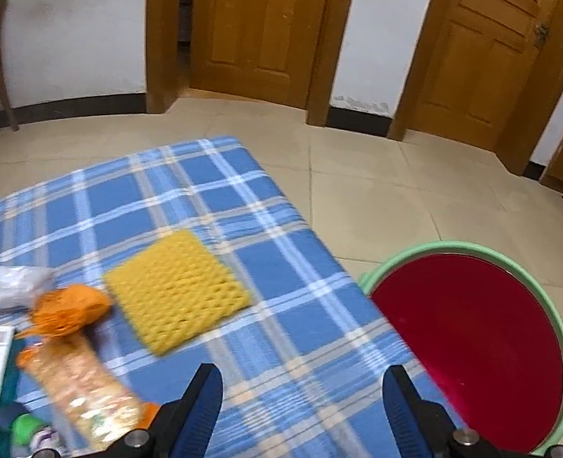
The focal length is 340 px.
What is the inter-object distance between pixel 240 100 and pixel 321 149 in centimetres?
71.0

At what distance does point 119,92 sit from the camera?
1682mm

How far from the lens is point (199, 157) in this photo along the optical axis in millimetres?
370

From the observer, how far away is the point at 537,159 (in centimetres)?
175.5

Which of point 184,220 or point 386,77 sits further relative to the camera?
point 386,77

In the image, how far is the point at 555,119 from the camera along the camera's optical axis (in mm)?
1540

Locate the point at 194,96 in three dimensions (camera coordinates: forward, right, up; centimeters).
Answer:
(198.7, -54.2, 84.0)

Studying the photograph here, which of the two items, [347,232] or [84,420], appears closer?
[84,420]

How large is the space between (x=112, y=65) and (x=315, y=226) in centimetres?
144.1

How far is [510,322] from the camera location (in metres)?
0.324

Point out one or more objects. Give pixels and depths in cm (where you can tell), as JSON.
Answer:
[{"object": "orange mesh", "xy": [68, 307]}, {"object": "cracker wrapper", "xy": [87, 388], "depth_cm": 15.0}, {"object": "yellow foam net", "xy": [176, 290]}]

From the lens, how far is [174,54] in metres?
1.733

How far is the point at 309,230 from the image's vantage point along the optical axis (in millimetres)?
294

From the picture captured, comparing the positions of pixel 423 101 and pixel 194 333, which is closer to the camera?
pixel 194 333

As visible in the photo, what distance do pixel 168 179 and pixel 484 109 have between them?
2.173 meters

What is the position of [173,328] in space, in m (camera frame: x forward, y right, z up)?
(0.193, -0.066, -0.058)

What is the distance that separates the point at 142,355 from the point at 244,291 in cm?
7.9

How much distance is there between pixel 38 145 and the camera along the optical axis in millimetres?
1508
